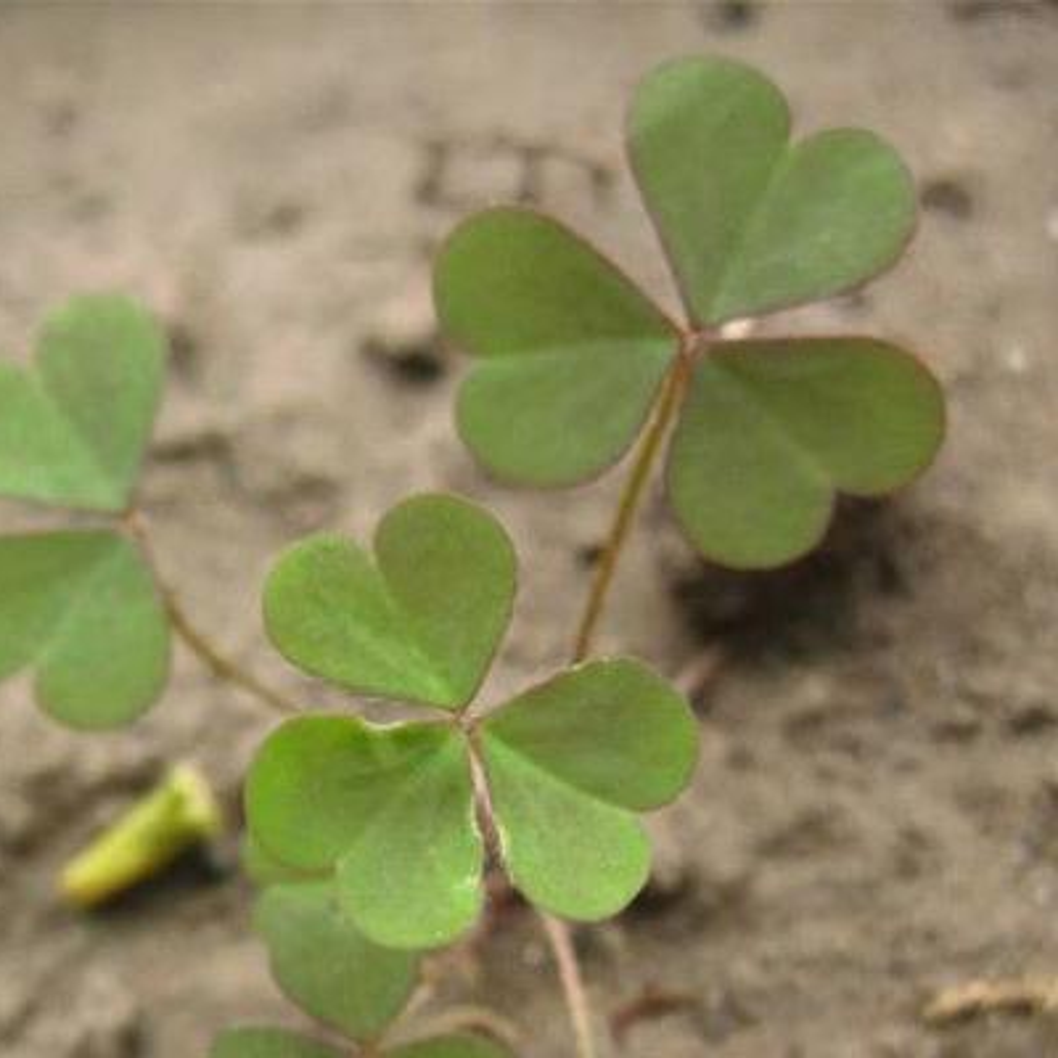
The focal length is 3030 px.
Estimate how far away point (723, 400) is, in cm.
11.3
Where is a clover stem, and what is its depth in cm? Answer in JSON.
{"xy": [633, 501], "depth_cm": 11.6}
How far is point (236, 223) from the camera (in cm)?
14.7
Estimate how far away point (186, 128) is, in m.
0.15
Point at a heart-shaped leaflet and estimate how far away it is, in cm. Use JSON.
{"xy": [760, 191], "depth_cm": 11.3}
